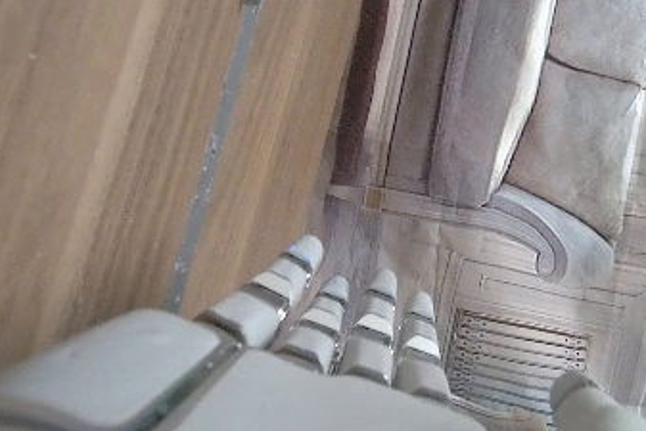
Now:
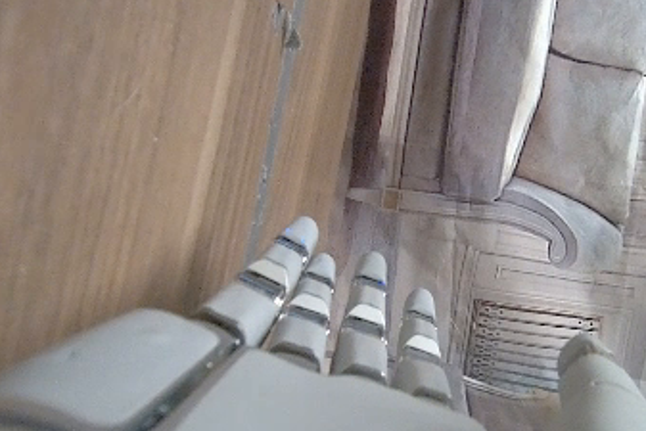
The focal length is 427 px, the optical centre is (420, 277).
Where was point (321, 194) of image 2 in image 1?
[296, 186]
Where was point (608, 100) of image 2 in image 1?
[605, 111]
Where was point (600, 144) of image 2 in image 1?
[595, 156]
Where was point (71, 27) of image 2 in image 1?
out of view
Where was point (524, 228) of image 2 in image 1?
[512, 238]
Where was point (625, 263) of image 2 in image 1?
[616, 280]
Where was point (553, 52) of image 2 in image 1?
[549, 58]
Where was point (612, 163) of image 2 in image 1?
[606, 176]
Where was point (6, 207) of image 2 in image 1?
out of view
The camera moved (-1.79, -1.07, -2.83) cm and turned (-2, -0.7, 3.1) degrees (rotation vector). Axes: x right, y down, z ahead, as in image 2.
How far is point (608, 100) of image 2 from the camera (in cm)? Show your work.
Same point in image 1: (605, 111)
Lens distortion: small, but non-square pixels can throw off triangulation
Estimated depth ≈ 55.0 cm
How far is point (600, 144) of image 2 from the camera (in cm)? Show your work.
Same point in image 1: (595, 156)
Lens distortion: small, but non-square pixels can throw off triangulation
Estimated depth ≈ 55.2 cm
